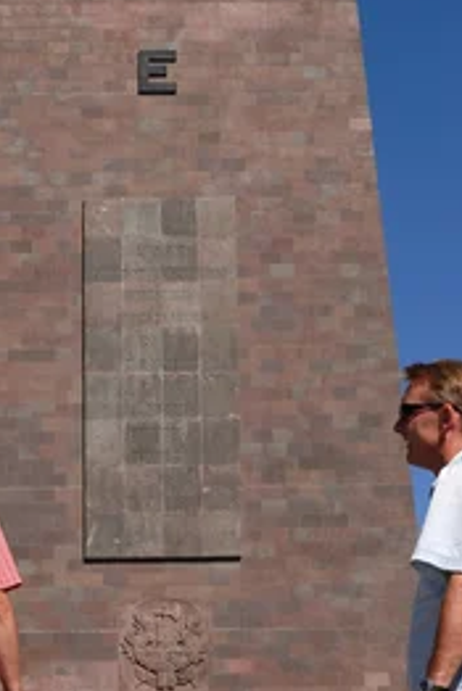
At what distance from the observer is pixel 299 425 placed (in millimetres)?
24431

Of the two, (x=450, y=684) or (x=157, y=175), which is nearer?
(x=450, y=684)

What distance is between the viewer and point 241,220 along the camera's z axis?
24965 mm

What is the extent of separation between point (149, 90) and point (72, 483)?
4643 millimetres

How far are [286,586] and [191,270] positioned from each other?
145 inches

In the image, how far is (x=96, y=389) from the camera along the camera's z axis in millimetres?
24312

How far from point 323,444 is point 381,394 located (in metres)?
0.88

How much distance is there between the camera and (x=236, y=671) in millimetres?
23695

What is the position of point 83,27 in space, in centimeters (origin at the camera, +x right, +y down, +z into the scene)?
(-169, -364, 2568)

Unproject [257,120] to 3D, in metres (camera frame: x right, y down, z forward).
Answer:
(0.30, -2.56, 25.40)

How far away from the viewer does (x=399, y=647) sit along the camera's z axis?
23346 millimetres

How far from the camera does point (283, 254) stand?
2493 cm

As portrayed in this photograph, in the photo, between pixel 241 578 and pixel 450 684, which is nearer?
pixel 450 684

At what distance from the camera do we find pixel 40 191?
25.0 meters

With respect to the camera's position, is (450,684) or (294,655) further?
(294,655)

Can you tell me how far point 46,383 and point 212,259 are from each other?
2306 millimetres

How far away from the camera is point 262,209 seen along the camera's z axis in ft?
82.2

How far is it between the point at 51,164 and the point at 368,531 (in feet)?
17.9

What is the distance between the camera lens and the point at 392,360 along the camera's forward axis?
2487cm

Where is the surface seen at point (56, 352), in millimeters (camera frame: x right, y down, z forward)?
(-1917, 74, 24520)

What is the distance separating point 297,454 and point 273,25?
5.12 m
